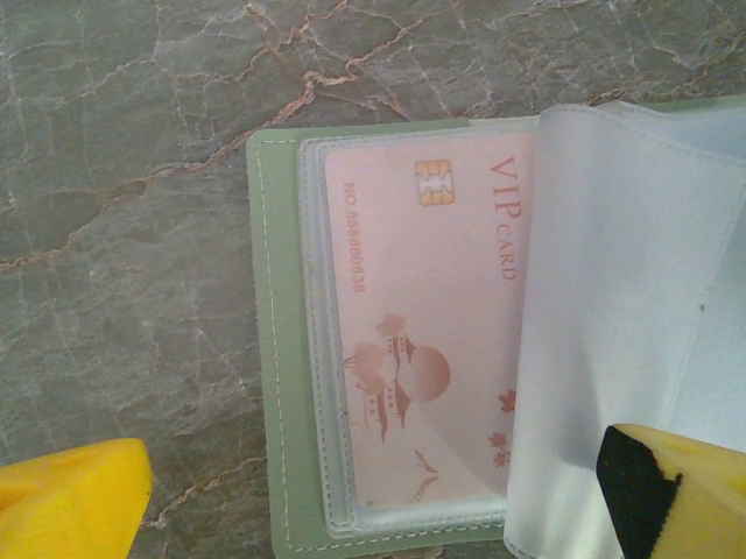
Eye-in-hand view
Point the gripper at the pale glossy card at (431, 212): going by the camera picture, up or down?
up

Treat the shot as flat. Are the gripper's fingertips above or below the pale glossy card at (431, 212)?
below

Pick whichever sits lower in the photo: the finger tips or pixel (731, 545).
pixel (731, 545)

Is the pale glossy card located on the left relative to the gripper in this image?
no

